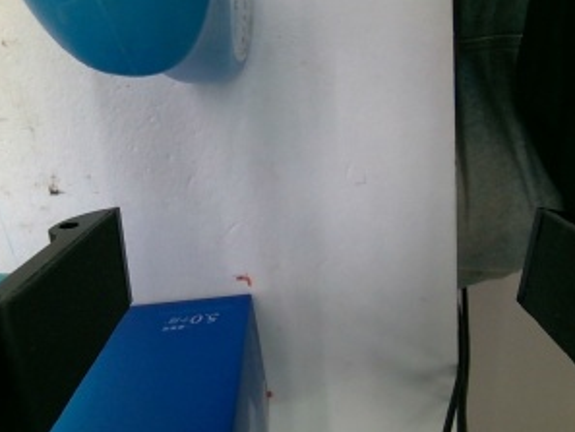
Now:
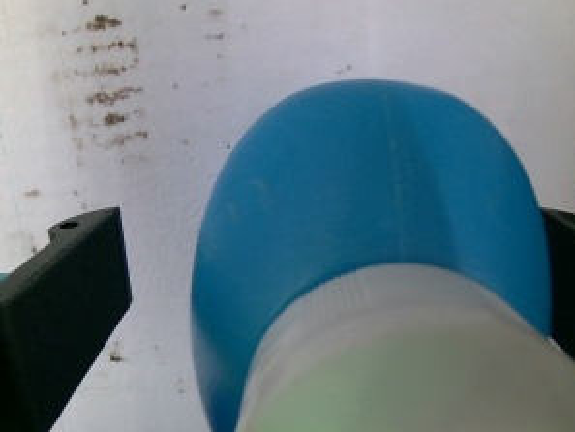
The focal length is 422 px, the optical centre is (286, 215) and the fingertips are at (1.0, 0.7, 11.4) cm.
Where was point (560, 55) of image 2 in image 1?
out of view
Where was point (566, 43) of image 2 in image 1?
out of view
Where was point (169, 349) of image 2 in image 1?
[100, 178]
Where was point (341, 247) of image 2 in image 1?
out of view
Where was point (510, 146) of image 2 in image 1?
out of view
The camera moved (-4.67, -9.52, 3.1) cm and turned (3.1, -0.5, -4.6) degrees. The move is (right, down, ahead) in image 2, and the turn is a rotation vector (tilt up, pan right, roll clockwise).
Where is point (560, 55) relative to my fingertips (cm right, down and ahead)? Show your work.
Same point in image 1: out of view, so can't triangulate
Estimated depth ≈ 20.2 cm
Right of the camera ≈ 13.3 cm
Down from the camera ≈ -7.8 cm
From the fingertips = (right, down, depth) - fingertips = (13.3, -7.8, 20.2) - (1.0, 0.7, 11.4) = (12.3, -8.5, 8.8) cm
Would the fingertips close on that exact spot? no
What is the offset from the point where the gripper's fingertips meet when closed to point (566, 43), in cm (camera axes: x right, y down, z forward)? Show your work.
Same point in image 1: out of view, so can't triangulate
Estimated depth ≈ 20.1 cm
Right of the camera ≈ 13.5 cm
Down from the camera ≈ -8.3 cm
From the fingertips = (right, down, depth) - fingertips = (13.5, -8.3, 20.1) - (1.0, 0.7, 11.4) = (12.5, -9.0, 8.7) cm
Would the fingertips close on that exact spot? no
